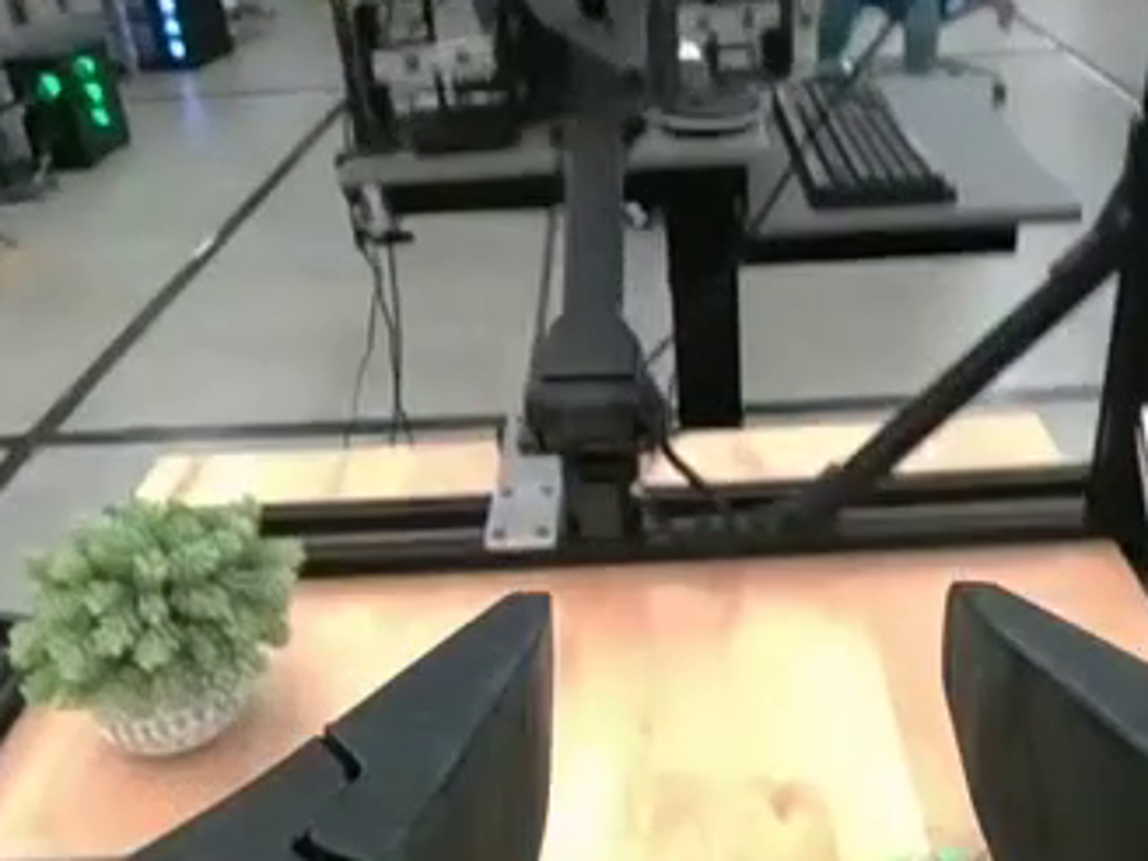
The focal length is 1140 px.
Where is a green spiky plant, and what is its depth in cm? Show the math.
Position in the image: (155, 624)
Edge pixels: (36, 603), (288, 603)
Apparent size = 288 - 36 = 252 px
Physical size ≈ 13.1 cm
Distance from the camera = focal length × physical size / apparent size = 1140 × 13.1 / 252 = 59.3 cm
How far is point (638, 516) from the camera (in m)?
0.82
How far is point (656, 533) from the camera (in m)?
0.81
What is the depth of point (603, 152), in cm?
76.7
